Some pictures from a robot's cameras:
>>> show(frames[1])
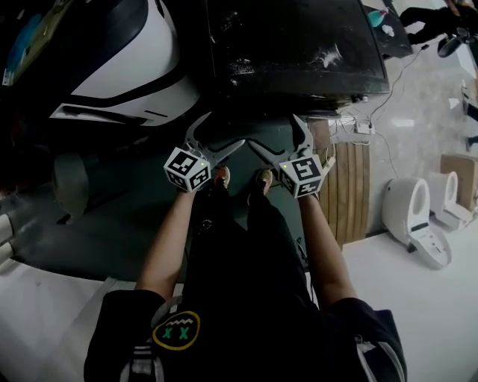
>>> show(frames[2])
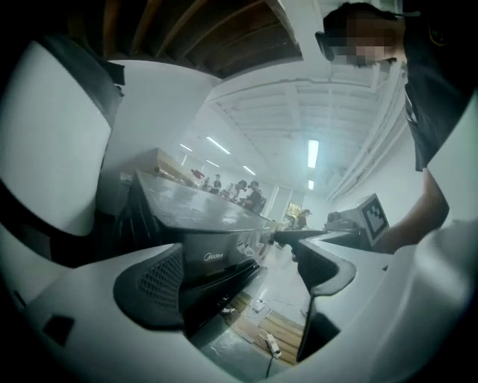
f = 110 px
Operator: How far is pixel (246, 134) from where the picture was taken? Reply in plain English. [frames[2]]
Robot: Pixel (246, 134) has a depth from the camera of 9.7 feet.
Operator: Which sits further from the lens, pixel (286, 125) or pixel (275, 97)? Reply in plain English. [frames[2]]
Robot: Between pixel (275, 97) and pixel (286, 125), the more distant from the lens is pixel (286, 125).
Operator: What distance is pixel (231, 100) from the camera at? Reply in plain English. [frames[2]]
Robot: Looking through the camera, pixel (231, 100) is about 6.2 feet away.
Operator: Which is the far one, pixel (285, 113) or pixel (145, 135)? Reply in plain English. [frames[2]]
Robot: Of pixel (285, 113) and pixel (145, 135), the more remote from the camera is pixel (285, 113).
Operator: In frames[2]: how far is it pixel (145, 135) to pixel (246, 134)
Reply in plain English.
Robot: The Euclidean distance from pixel (145, 135) to pixel (246, 134) measures 8.2 feet.
